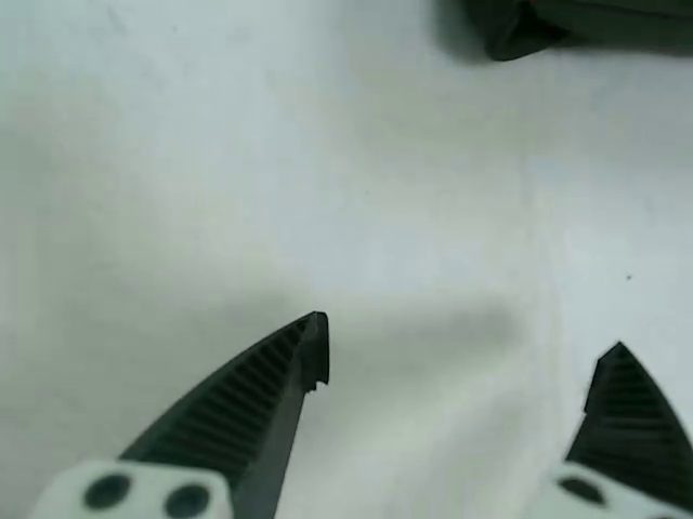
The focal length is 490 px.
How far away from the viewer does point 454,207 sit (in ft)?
0.48

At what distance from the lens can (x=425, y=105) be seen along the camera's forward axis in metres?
0.15

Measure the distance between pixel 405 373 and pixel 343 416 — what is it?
0.02m

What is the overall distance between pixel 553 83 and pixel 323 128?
0.238ft

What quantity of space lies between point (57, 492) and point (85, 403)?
7.2 cm

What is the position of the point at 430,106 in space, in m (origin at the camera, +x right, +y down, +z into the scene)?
(0.022, -0.047, 0.149)

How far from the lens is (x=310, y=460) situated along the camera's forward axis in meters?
0.14

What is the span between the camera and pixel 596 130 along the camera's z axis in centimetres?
15.1

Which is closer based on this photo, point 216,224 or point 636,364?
point 636,364

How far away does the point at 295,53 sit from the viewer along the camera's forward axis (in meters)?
0.15

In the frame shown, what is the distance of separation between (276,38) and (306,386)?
4.11 inches

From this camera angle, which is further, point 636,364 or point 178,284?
point 178,284

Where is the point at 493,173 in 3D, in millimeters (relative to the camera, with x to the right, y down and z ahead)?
(41, -26, 148)

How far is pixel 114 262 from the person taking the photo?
140 mm

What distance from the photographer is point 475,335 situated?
0.14 meters

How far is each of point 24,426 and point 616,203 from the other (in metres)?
0.18

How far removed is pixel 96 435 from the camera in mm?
134

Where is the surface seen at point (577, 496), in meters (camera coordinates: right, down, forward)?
(0.033, 0.035, 0.072)

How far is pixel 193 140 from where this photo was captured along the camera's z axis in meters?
0.14

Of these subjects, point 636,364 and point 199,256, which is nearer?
point 636,364

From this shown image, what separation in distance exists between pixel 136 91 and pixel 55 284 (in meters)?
0.06
